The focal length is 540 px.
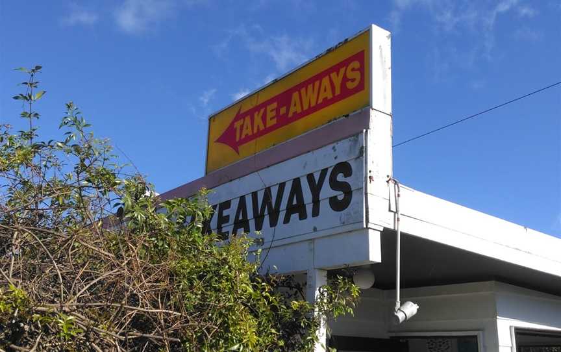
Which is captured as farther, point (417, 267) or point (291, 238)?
point (417, 267)

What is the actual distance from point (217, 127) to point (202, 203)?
2.86m

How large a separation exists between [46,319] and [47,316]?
0.20 ft

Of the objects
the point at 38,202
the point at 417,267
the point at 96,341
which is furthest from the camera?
the point at 417,267

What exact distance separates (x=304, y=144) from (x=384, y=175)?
4.14ft

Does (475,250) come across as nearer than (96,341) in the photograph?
No

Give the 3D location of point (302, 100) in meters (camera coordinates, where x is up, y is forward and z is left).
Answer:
(0.97, 7.06, -0.28)

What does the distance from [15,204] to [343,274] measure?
3906 mm

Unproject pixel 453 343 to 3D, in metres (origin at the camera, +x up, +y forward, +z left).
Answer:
(-3.28, 10.69, -3.39)

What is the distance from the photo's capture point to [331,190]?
5910 millimetres

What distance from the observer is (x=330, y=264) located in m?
5.72

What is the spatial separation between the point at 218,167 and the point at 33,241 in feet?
12.8

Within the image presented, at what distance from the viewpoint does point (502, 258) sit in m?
6.93

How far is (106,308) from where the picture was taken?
435cm

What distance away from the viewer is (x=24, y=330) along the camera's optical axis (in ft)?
12.6

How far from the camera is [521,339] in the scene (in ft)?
43.8

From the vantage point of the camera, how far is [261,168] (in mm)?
7102

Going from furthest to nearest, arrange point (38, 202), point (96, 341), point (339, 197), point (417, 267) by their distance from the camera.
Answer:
point (417, 267) → point (339, 197) → point (38, 202) → point (96, 341)

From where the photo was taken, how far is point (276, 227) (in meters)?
6.57

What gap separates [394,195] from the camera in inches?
224

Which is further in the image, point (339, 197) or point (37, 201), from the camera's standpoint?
point (339, 197)

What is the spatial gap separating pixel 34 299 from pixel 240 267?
1.91 metres

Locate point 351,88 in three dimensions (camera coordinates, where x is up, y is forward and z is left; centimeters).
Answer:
(102, 634, -83)
